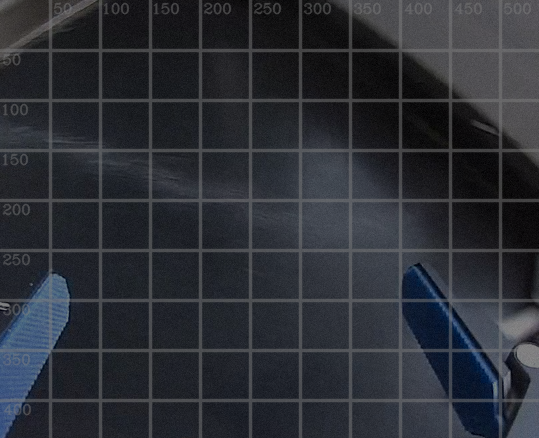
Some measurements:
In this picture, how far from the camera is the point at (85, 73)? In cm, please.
That's 32.9 cm.

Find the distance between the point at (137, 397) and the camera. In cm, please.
Around 23.6 cm.

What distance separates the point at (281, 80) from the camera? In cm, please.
Somewhere near 32.4 cm.

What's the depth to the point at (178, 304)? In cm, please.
25.9 cm from the camera.

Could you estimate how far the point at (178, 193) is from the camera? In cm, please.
It's about 28.8 cm away.

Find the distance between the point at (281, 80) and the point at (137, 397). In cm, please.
Best guess: 26.2 cm.

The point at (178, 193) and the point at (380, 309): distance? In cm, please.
approx 16.0 cm

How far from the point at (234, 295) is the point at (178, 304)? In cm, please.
roughly 3.7 cm

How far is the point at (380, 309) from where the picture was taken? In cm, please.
That's 25.8 cm.

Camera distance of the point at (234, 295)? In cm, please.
Estimated at 26.2 cm.

